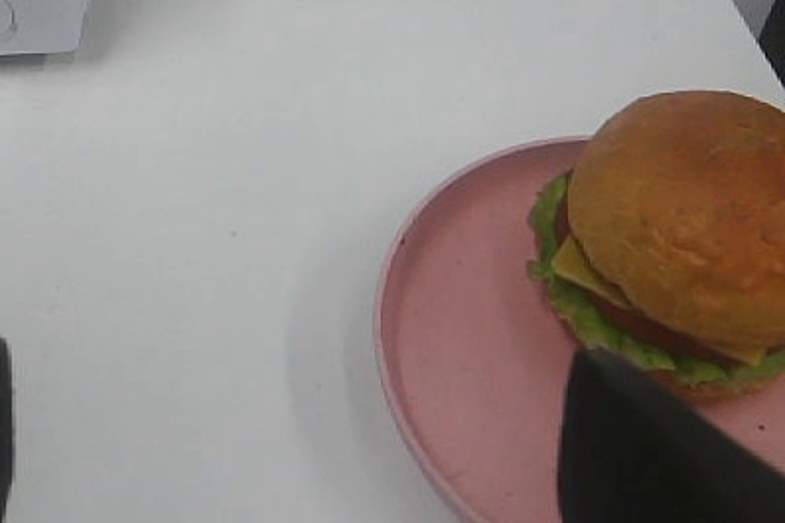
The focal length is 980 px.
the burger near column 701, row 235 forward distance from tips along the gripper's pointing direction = 20.1 cm
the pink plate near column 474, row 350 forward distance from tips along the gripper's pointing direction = 24.6 cm
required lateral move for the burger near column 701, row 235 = right
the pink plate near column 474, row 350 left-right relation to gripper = right
